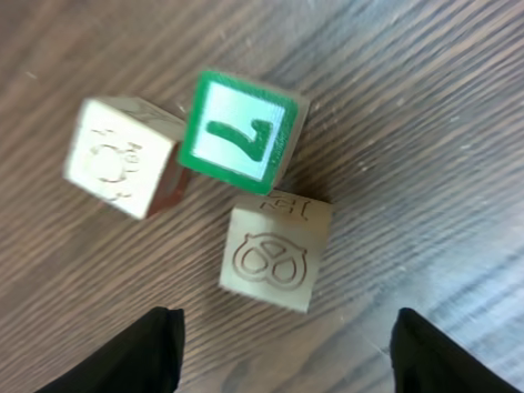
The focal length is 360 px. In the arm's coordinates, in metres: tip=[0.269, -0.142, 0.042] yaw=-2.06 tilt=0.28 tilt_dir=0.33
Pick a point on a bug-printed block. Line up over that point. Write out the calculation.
Bug-printed block: at (279, 225)
Spot straight below the gripper: (284, 290)
Offset right in the image: about -0.002 m
Offset up in the image: about 0.021 m
Image right, in the arm's axes = (cos(yaw), sin(yaw)) = (cos(-2.06), sin(-2.06)) = (-0.470, -0.883)
Image up, in the arm's axes = (-sin(yaw), cos(yaw)) = (0.883, -0.470)
Move = offset right * image right + offset up * image up = -0.002 * (-0.470, -0.883) + 0.021 * (0.883, -0.470) = (0.019, -0.008) m
New position = tip + move = (0.269, -0.142) + (0.019, -0.008) = (0.288, -0.150) m
Length of the move = sqrt(0.019^2 + (-0.008)^2) = 0.021 m
Already lined up (within 0.02 m)? 0.021 >= 0.02, so no
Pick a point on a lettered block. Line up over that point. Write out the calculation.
Lettered block: at (123, 167)
Spot straight below the gripper: (284, 290)
Offset right in the image: about -0.052 m
Offset up in the image: about 0.037 m
Image right, in the arm's axes = (cos(yaw), sin(yaw)) = (cos(-2.06), sin(-2.06)) = (-0.470, -0.883)
Image up, in the arm's axes = (-sin(yaw), cos(yaw)) = (0.883, -0.470)
Move = offset right * image right + offset up * image up = -0.052 * (-0.470, -0.883) + 0.037 * (0.883, -0.470) = (0.057, 0.029) m
New position = tip + move = (0.269, -0.142) + (0.057, 0.029) = (0.326, -0.113) m
Length of the move = sqrt(0.057^2 + 0.029^2) = 0.064 m
Already lined up (within 0.02 m)? 0.064 >= 0.02, so no
